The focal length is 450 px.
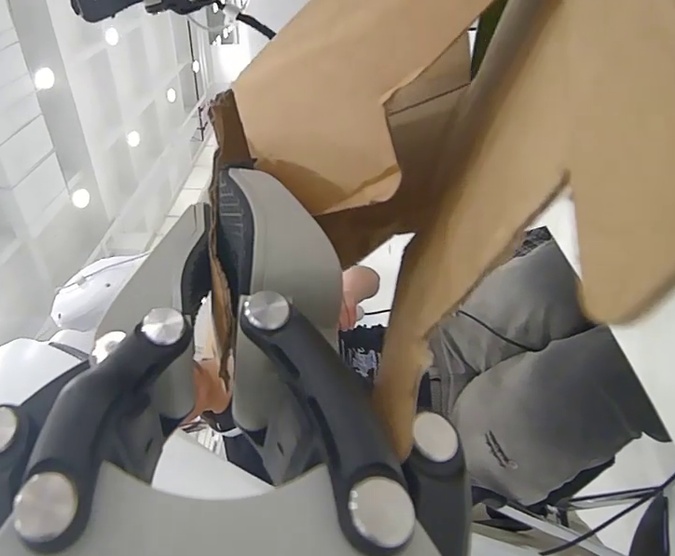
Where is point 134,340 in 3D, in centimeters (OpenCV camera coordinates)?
(-3.7, 1.2, 7.8)

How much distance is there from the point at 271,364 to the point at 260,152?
0.06 metres

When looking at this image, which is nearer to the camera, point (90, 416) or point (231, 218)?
point (90, 416)

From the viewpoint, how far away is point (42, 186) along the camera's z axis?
158.33 inches

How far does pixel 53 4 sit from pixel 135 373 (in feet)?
17.59

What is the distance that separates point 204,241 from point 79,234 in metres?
5.52

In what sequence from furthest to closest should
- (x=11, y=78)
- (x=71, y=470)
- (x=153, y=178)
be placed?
(x=153, y=178) → (x=11, y=78) → (x=71, y=470)

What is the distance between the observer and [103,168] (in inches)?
193.66

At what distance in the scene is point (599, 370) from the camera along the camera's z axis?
2.172ft

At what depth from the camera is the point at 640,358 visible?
1.260 feet

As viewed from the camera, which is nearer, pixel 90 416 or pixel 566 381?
pixel 90 416

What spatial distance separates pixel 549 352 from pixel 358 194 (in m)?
0.67

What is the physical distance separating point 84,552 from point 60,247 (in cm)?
536.2

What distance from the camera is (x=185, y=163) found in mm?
6472

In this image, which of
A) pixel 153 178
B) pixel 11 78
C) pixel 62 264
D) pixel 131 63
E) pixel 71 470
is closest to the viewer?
pixel 71 470

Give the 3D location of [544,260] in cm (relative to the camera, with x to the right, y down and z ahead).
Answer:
(31.2, -3.1, 75.9)

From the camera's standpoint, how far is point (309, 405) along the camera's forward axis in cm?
7.6

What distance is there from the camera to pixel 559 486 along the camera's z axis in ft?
2.59

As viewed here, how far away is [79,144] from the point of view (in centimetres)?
438.7

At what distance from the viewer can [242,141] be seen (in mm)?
122

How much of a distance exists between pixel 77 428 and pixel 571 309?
0.75m

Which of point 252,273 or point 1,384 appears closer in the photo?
point 252,273

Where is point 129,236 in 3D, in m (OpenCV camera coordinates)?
(-2.750, -0.515, 5.510)
